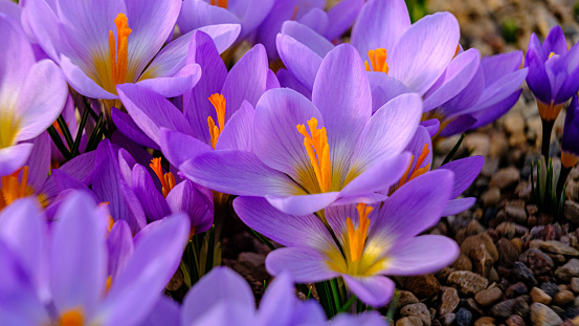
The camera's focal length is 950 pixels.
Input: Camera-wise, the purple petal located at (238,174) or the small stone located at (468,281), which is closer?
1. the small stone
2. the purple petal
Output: 2
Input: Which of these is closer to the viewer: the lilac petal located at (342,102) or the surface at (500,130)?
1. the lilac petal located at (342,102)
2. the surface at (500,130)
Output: 1
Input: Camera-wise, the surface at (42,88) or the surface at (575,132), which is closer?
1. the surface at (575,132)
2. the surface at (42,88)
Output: 2
